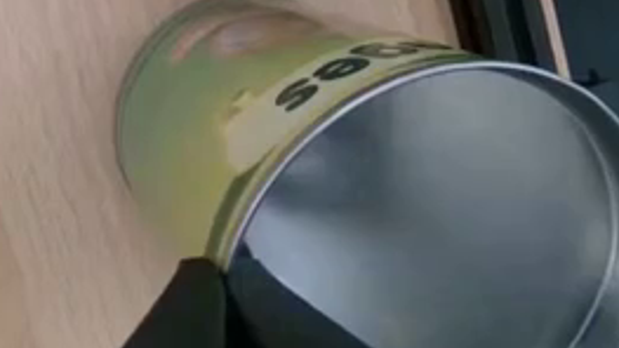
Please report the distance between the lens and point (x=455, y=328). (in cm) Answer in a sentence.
It's 15.7 cm away.

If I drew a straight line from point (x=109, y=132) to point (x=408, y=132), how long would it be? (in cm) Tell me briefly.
Roughly 9.0 cm in a straight line.

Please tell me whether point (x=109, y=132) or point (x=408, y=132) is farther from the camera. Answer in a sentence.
Point (x=109, y=132) is farther.

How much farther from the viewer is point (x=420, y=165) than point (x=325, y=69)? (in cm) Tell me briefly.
Something like 2.2 cm.

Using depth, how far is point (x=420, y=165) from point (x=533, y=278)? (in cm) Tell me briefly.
Somewhere around 3.3 cm.

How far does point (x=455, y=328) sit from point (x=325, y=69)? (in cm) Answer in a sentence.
My estimate is 6.1 cm.

